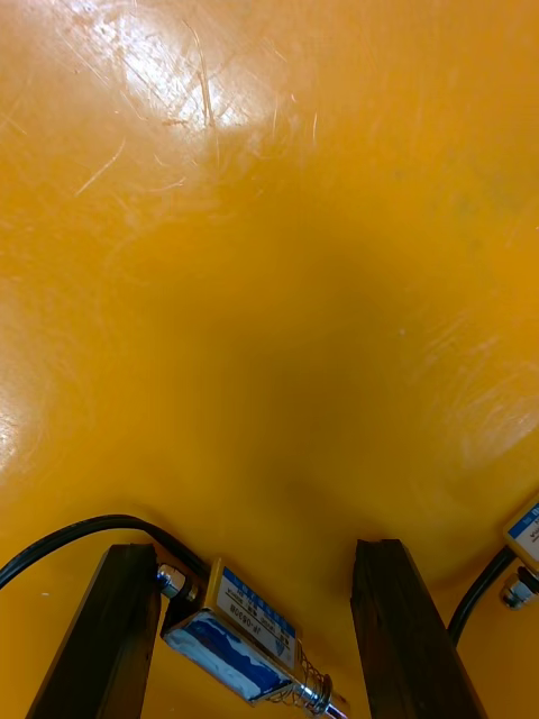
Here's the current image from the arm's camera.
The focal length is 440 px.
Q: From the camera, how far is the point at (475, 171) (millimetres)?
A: 79 mm.
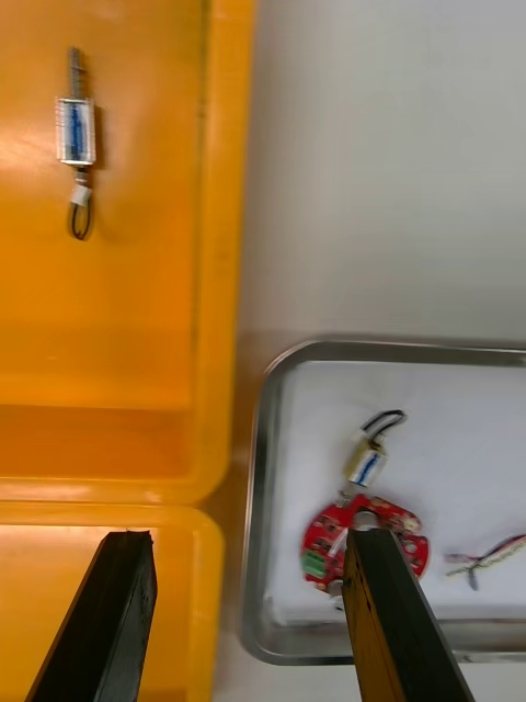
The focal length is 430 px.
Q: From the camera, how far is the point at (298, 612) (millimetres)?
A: 336 mm.
